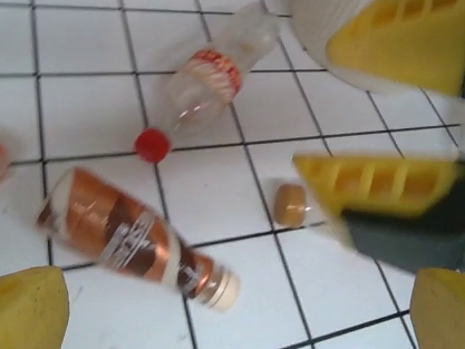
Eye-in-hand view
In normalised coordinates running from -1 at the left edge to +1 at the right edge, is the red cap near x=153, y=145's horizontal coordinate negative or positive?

Negative.

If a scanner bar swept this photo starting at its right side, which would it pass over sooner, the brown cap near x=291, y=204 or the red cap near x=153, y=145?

The brown cap.

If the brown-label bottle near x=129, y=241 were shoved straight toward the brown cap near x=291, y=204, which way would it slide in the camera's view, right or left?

Right.

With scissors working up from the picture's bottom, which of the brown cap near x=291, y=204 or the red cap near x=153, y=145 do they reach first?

The brown cap.

